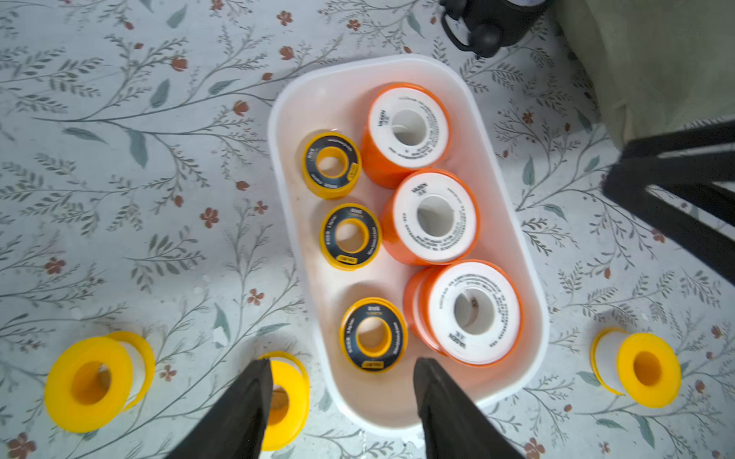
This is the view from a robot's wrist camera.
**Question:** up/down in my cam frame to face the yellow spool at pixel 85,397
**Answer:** Down.

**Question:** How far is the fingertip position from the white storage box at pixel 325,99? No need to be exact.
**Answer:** 0.20 m.

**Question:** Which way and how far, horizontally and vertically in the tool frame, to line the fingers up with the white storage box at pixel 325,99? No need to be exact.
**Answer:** Left 0.02 m / up 0.08 m.

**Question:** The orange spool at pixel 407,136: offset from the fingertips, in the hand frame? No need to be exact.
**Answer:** Right 0.05 m / up 0.05 m / forward 0.18 m.

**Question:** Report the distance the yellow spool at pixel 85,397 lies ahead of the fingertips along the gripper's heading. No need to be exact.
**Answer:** 0.05 m.

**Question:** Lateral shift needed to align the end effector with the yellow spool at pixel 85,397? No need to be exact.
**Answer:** Left 0.19 m.

